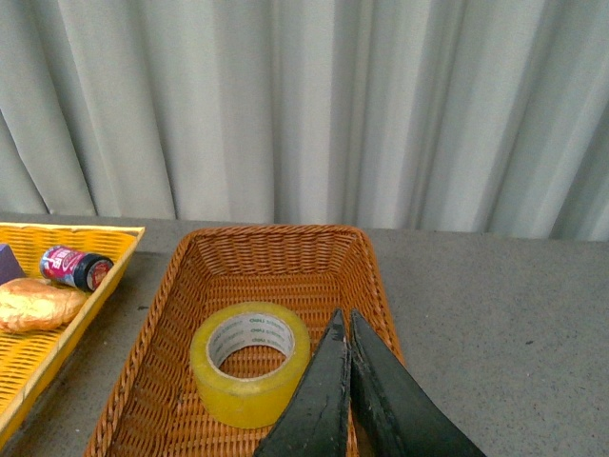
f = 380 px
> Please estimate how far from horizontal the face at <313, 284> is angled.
~2°.
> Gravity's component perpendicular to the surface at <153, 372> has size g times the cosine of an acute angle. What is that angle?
~67°.
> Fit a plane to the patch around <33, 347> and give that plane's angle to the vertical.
~86°.
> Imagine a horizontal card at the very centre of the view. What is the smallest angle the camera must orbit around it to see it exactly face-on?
~59°.
